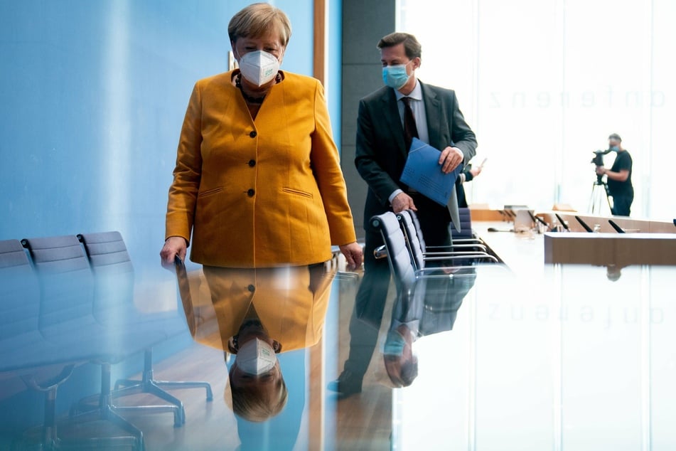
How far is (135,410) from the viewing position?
44 cm

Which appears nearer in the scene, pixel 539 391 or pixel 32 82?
pixel 539 391

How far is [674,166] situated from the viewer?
1045 cm

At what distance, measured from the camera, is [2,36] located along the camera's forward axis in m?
2.55

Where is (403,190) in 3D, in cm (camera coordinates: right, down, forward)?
(25, -13, 271)

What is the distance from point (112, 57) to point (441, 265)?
72.2 inches

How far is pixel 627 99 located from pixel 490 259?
826cm

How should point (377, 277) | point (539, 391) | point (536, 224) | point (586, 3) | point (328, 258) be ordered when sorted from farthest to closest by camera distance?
point (586, 3) > point (536, 224) > point (328, 258) > point (377, 277) > point (539, 391)

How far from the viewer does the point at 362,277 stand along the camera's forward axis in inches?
58.3

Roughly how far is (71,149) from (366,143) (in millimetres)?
1251

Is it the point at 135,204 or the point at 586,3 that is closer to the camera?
the point at 135,204

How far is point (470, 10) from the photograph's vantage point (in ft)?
34.1

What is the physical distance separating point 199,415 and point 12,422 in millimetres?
108

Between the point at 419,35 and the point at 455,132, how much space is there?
8.14 metres

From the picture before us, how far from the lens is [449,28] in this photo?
10.5 metres

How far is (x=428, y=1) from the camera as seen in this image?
34.2ft

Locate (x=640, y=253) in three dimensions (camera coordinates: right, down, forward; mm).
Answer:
(1154, 107, 2721)

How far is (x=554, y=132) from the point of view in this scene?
10.3 metres

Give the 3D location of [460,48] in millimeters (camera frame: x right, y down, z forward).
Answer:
(1815, -2617, 10508)

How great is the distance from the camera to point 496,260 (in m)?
2.99

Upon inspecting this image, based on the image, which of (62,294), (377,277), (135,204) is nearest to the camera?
(62,294)

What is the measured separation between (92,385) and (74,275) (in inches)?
49.9

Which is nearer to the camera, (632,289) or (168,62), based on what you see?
(632,289)
